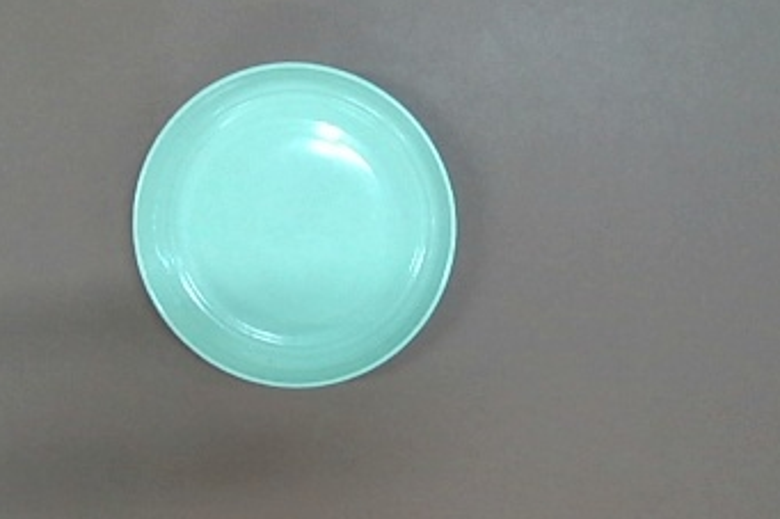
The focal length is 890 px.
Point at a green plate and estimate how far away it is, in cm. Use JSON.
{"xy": [298, 225], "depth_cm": 56.2}
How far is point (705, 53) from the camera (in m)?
0.537
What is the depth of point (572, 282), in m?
0.569
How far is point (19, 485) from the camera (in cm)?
60.7
